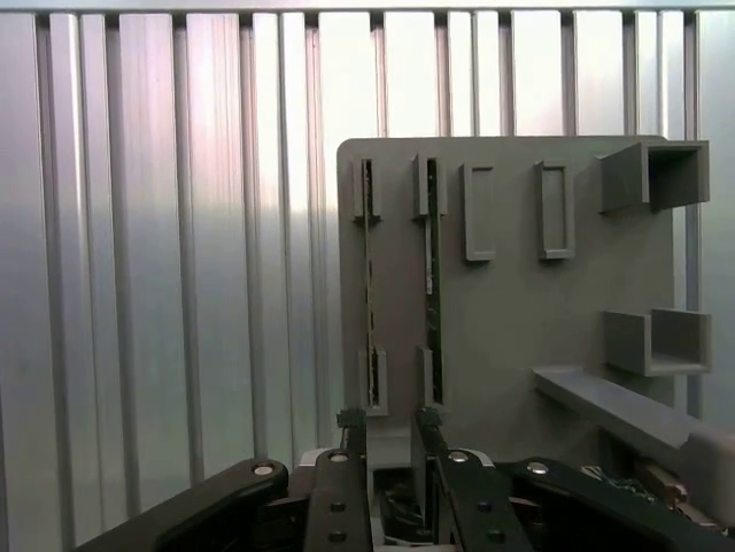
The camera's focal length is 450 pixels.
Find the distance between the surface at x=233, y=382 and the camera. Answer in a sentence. I'd estimate 27.8 centimetres.
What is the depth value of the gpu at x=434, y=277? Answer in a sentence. Its depth is about 25.6 centimetres.
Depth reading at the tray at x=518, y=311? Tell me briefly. Approximately 27.3 centimetres.
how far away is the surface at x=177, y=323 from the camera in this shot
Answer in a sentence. It's 27.5 centimetres away.
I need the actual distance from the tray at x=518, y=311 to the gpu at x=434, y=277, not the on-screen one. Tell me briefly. Straight line: 6.0 centimetres.
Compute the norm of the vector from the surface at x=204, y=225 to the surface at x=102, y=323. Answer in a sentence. I'd say 8.6 centimetres.
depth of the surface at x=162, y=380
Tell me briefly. Roughly 27.6 centimetres from the viewpoint.
